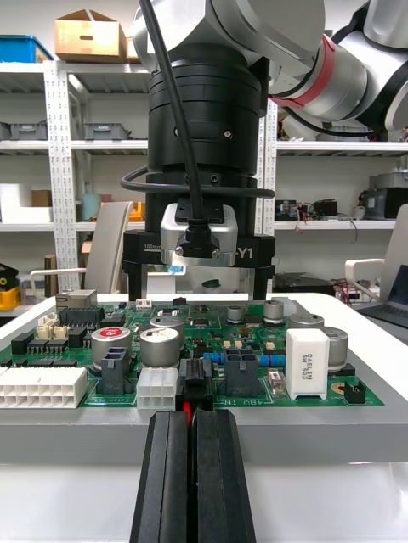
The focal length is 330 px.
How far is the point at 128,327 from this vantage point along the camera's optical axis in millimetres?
216

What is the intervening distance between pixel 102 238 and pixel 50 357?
1.138 metres

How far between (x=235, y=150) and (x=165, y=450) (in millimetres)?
210

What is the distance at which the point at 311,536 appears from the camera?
0.402 feet

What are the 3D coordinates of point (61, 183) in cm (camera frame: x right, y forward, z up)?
(-97.0, 231.0, 60.4)

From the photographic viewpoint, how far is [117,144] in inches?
89.17

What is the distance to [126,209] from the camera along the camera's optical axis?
1.089 m

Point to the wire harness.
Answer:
[188,410]

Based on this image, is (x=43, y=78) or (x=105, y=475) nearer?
(x=105, y=475)

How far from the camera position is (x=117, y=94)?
2647 millimetres

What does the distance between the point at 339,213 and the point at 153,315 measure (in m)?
3.125

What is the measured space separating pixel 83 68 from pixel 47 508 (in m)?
2.548

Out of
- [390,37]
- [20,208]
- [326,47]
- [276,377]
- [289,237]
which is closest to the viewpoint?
[276,377]

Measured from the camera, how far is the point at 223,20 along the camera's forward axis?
0.231 m

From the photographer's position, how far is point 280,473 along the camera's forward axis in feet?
0.403

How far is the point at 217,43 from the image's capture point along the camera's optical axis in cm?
24.3

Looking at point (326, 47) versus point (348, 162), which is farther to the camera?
point (348, 162)

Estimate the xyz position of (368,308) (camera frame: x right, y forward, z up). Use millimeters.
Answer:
(800, 1587, -183)
